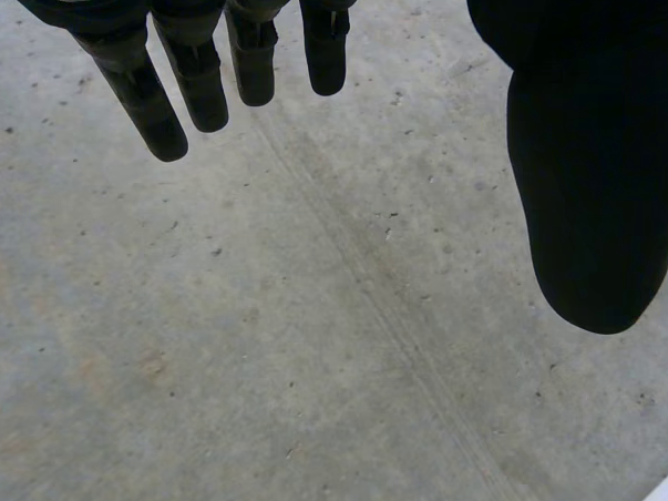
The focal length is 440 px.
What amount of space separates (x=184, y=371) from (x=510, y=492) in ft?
1.22

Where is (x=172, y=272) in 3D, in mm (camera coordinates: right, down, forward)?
(-181, 24, 488)

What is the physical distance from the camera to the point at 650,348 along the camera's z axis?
0.54m

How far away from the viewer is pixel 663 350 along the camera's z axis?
0.54 meters

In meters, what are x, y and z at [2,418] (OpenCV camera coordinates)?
(-0.323, 0.164, 0.422)

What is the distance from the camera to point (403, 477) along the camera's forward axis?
17.77 inches

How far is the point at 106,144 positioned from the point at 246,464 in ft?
1.32

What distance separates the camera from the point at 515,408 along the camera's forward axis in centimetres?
48.9

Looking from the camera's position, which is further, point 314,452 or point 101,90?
point 101,90

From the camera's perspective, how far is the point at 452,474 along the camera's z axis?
18.04 inches

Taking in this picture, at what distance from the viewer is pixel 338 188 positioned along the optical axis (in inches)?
21.58

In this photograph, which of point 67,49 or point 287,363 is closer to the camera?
point 287,363

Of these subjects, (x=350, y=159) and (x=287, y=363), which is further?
(x=350, y=159)

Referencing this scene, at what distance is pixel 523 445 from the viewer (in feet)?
1.57

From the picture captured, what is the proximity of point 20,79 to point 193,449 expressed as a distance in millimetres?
489

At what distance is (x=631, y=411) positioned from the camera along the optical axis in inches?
19.90

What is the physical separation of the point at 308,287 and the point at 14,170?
36.3cm

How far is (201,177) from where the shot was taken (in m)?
0.53

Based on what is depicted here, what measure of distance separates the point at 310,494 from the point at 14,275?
0.39m

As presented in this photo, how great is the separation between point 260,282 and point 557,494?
404mm

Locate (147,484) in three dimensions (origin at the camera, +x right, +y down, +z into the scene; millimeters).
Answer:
(-182, 229, 419)
